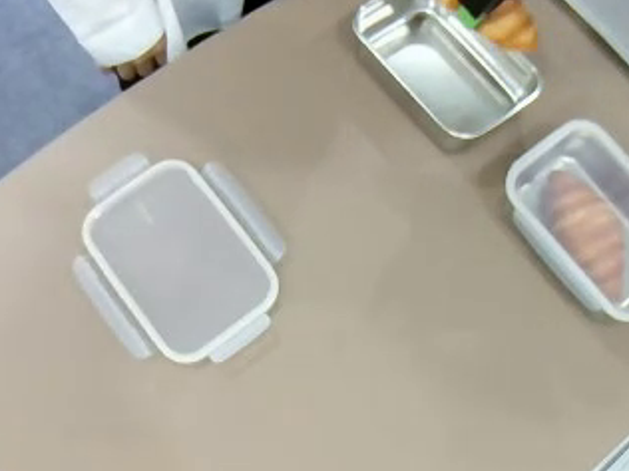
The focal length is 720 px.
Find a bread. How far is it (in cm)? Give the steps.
Location: (584, 219)
Edges: (547, 178), (624, 272)
Span in the image = √((624 - 547)² + (272 - 178)²) = 122 px
Actual span ≈ 12.5 cm
Distance = focal length × actual span / span in the image = 720 × 12.5 / 122 = 73.8 cm
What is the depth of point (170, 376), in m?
0.65
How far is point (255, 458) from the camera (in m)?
0.64
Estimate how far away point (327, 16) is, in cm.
73.7
